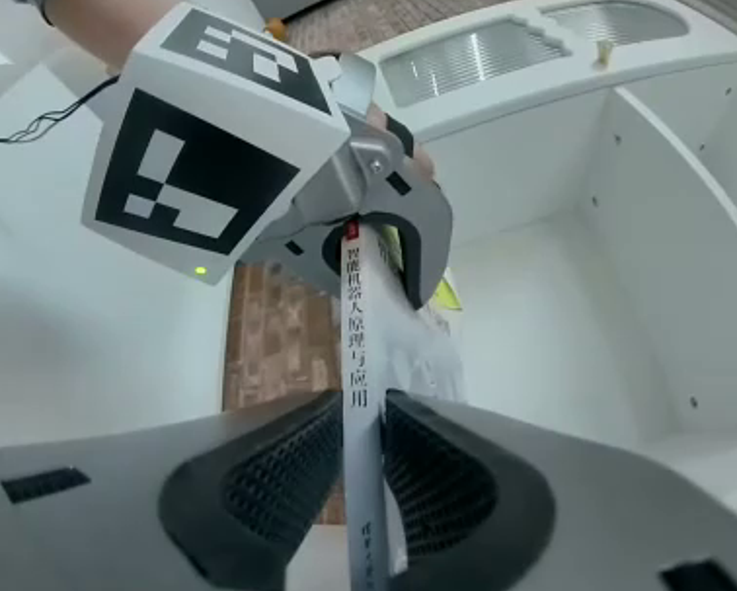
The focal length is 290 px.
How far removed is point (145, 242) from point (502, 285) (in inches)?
18.96

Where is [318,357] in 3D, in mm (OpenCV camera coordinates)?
(-104, 133, 626)

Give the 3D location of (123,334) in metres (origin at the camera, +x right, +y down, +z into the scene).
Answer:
(-0.459, 0.091, 0.471)

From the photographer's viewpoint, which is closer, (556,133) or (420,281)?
(420,281)

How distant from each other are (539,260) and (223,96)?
510mm

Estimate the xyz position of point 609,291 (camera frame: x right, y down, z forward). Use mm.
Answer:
(378, 8, 393)

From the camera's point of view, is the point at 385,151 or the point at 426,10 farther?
the point at 426,10

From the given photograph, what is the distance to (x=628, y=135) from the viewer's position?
0.25 meters

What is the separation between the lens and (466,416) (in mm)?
92

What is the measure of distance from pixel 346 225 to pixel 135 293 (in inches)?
23.03

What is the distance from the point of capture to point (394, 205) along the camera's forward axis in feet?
0.46

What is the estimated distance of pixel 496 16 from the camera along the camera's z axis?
335 mm

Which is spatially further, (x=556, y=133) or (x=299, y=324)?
(x=299, y=324)

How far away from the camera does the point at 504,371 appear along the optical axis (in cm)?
42.7

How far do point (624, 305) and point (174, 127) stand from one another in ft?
1.82

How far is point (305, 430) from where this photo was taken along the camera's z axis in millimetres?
93

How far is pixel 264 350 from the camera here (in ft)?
2.24

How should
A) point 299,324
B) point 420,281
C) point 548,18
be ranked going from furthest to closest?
point 299,324 → point 548,18 → point 420,281

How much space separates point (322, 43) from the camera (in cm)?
124.2

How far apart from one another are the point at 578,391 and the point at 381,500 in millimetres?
396

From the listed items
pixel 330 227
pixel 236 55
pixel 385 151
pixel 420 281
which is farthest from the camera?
pixel 420 281

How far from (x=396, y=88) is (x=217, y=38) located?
13.98 inches

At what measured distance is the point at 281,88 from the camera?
73 millimetres
